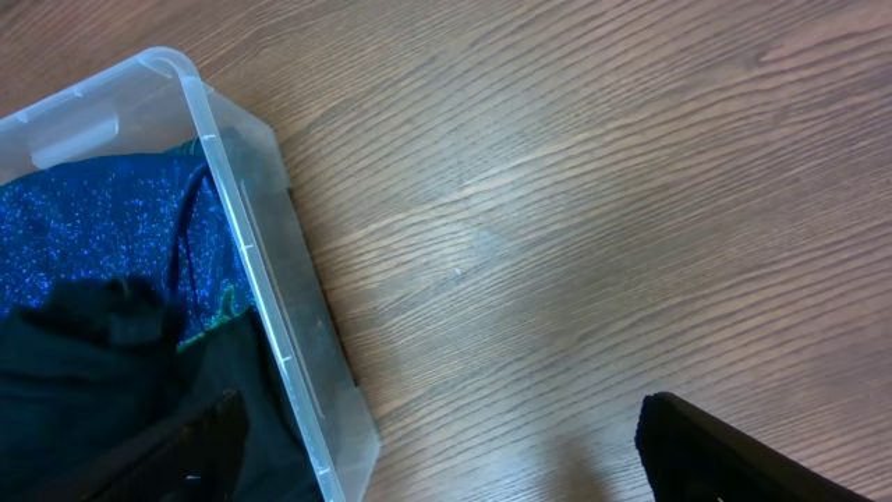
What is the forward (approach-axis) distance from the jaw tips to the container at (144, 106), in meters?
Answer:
Close to 0.302 meters.
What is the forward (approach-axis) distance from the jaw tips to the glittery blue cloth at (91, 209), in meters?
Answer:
Close to 0.249 meters.
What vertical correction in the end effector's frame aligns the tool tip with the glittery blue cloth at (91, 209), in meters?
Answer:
The gripper should go 0.043 meters down.
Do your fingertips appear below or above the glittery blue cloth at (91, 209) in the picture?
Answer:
In the picture, the fingertips are below the glittery blue cloth at (91, 209).
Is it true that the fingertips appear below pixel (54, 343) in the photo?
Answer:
Yes.
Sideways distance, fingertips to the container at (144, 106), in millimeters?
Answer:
My estimate is 242 millimeters to the left.
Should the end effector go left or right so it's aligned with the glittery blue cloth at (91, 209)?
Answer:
For the glittery blue cloth at (91, 209), it's left.
